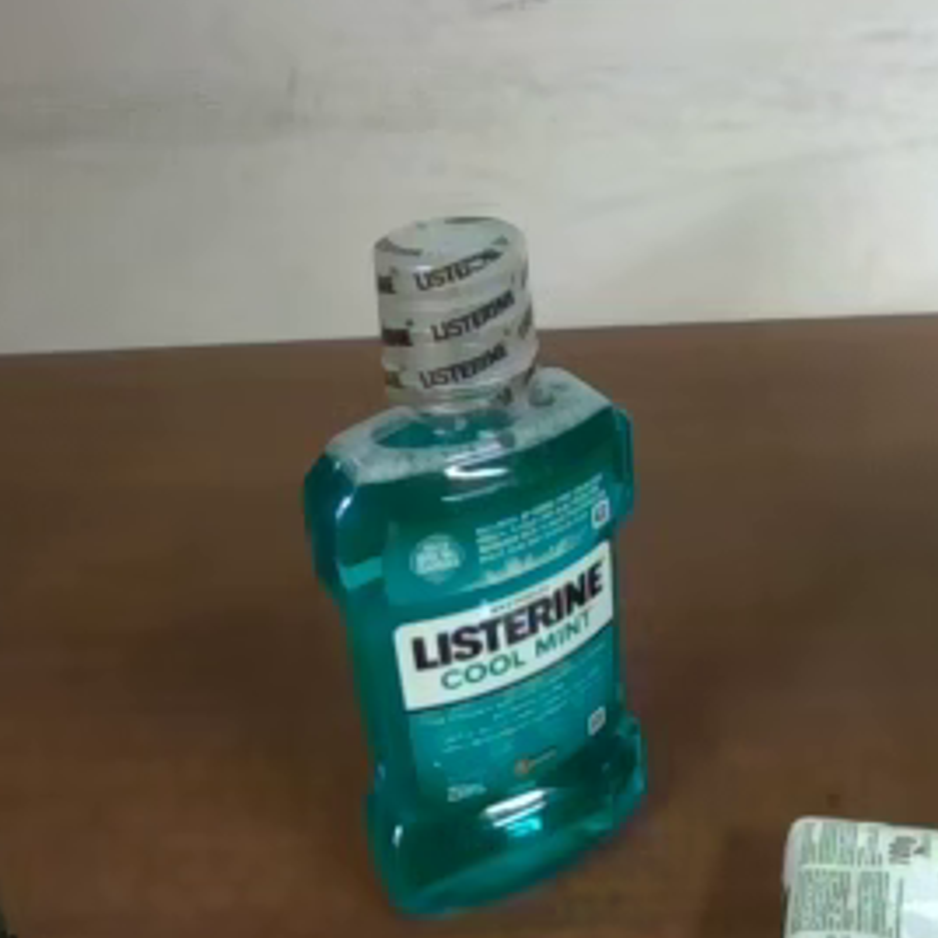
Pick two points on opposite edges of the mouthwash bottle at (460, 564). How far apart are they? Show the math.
True span ≈ 6.8 cm
Edges: (315, 570), (612, 559)
Span in pixels = √((612 - 315)² + (570 - 559)²) = 297 px
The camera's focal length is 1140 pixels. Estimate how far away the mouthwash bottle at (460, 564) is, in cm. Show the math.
Depth = focal length · true span / span in pixels = 1140 · 6.8 / 297 = 26.1 cm
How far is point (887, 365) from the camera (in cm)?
56.4
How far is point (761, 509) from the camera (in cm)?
45.8
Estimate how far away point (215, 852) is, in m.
0.32
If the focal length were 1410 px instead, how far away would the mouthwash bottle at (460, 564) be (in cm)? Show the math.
Depth = focal length · true span / span in pixels = 1410 · 6.8 / 297 = 32.3 cm
